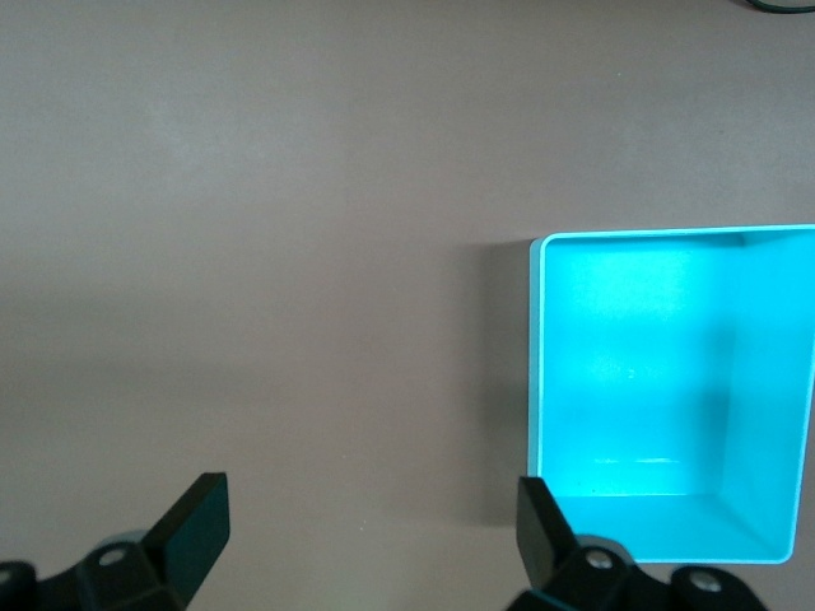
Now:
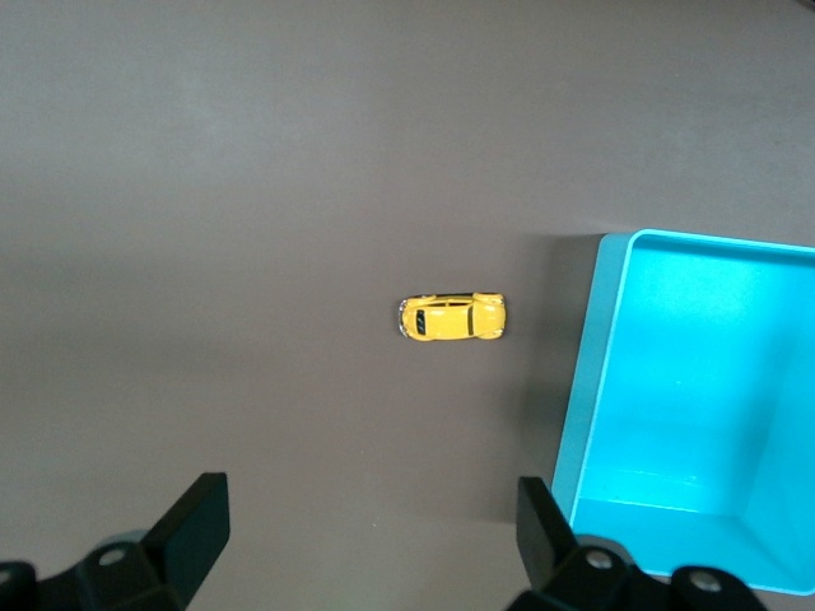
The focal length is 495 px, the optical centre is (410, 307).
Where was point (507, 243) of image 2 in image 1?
[469, 244]
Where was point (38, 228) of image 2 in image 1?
[20, 257]
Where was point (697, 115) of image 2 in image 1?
[642, 109]
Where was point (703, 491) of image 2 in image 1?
[681, 477]
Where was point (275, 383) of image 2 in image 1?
[255, 394]
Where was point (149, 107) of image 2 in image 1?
[120, 135]
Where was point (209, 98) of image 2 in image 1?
[176, 123]
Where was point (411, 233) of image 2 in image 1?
[377, 240]
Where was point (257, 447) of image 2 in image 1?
[242, 457]
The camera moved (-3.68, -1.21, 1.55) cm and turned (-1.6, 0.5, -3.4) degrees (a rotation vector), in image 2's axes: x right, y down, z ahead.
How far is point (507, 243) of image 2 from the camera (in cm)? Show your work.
In image 1: (469, 244)
Lens distortion: small
Without the rotation = (469, 244) rotated by (1.6, -0.5, 3.4) degrees = (469, 233)
Shift in x = 469 - 507 = -38 px
Pixels from centre = 469 - 410 = 59 px
Depth = (focal length * move right - pixels from centre * move ahead) / shift = (495 * (-3.68) - 59 * 1.55) / (-38) = (-1821.6 - 91.45) / (-38) = -1913.05 / (-38) = 50.3 cm
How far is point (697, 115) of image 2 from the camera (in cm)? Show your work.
In image 1: (642, 109)
Lens distortion: small
Without the rotation = (642, 109) rotated by (1.6, -0.5, 3.4) degrees = (651, 108)
Shift in x = 651 - 697 = -46 px
Pixels from centre = 651 - 410 = 241 px
Depth = (focal length * move right - pixels from centre * move ahead) / shift = (495 * (-3.68) - 241 * 1.55) / (-46) = (-1821.6 - 373.55) / (-46) = -2195.15 / (-46) = 47.7 cm
